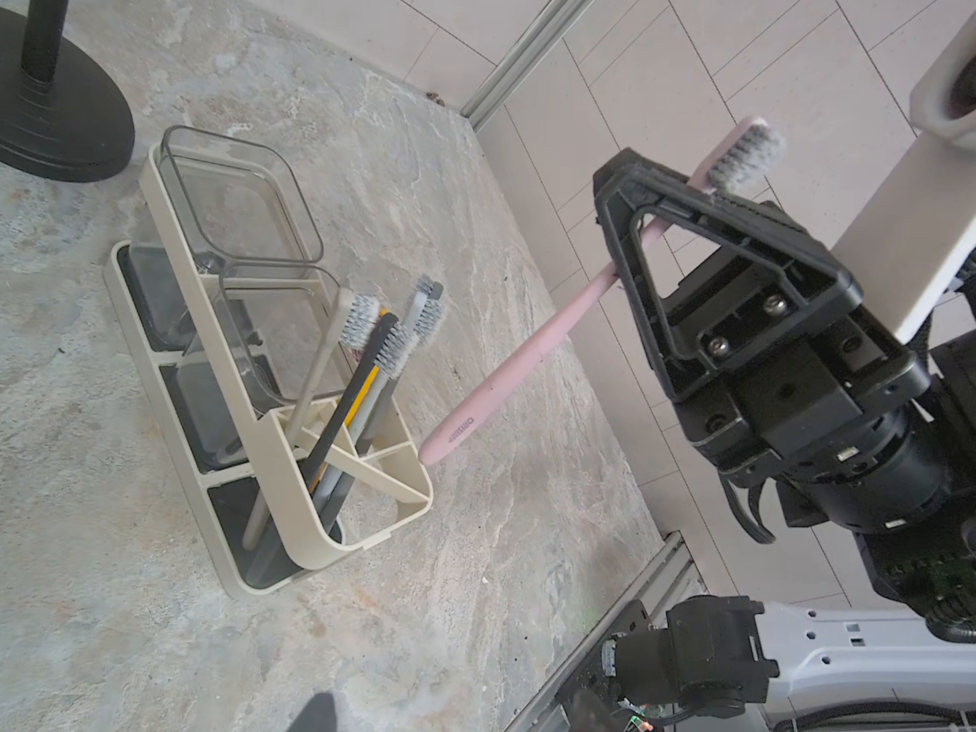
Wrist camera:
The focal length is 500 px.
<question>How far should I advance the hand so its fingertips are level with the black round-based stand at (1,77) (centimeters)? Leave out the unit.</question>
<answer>29.6</answer>
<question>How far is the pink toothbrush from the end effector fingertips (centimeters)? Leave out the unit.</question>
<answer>17.7</answer>
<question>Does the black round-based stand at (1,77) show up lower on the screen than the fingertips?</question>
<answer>no</answer>
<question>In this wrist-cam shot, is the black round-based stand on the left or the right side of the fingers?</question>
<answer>left</answer>
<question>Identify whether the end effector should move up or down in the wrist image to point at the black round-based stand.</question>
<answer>up</answer>
